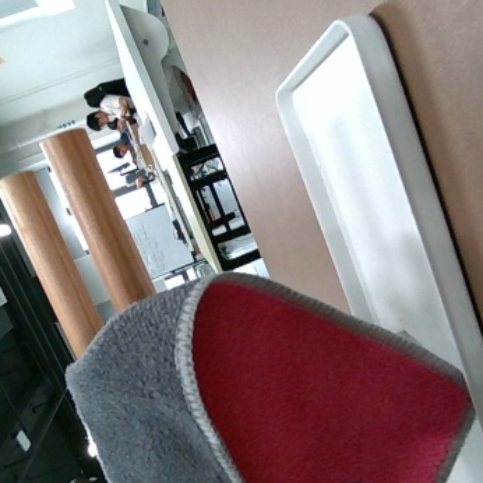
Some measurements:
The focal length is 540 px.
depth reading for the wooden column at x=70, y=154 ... 16.5cm
